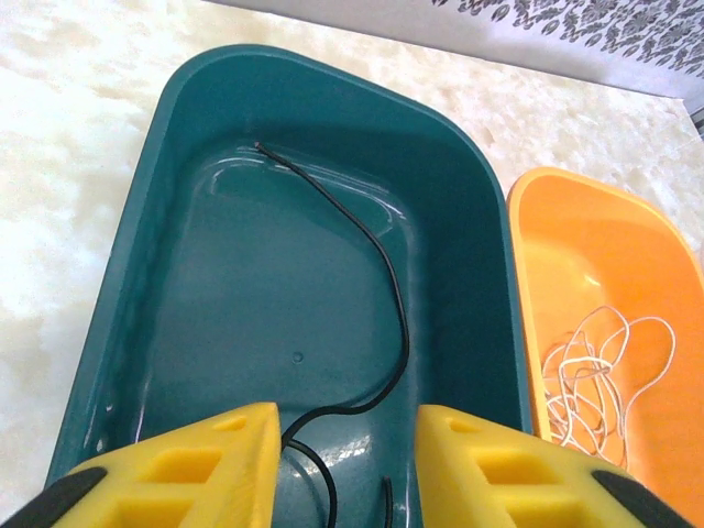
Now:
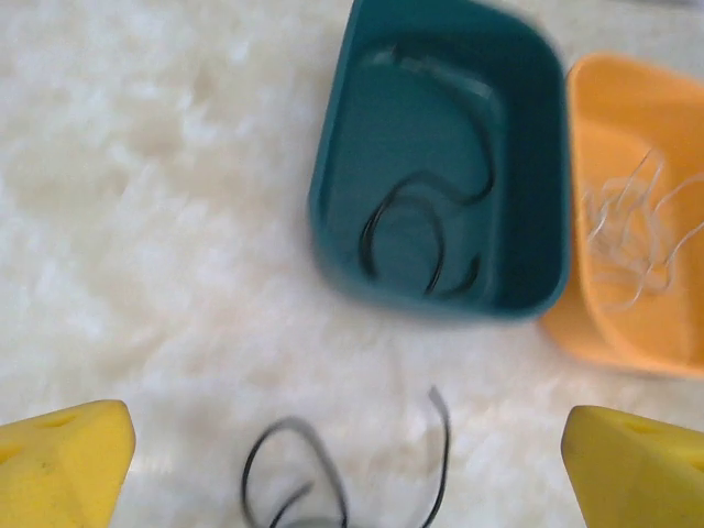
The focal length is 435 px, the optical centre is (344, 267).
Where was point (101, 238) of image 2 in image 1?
out of view
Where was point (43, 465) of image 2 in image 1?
on the gripper
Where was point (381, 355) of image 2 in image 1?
out of view
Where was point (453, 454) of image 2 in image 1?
out of view
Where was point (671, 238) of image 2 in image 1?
[624, 390]
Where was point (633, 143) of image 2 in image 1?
[572, 261]
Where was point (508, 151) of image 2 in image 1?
[426, 298]
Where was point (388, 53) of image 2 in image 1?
[246, 152]
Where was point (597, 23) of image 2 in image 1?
[519, 100]
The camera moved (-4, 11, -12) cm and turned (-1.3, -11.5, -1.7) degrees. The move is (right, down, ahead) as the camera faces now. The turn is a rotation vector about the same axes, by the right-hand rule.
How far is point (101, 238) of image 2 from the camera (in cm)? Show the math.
Match in image 1: out of view, so can't triangulate
Depth: about 26.9 cm
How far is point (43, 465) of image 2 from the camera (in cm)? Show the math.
Match in image 1: it moves with the camera, so can't triangulate
Depth: about 6.9 cm
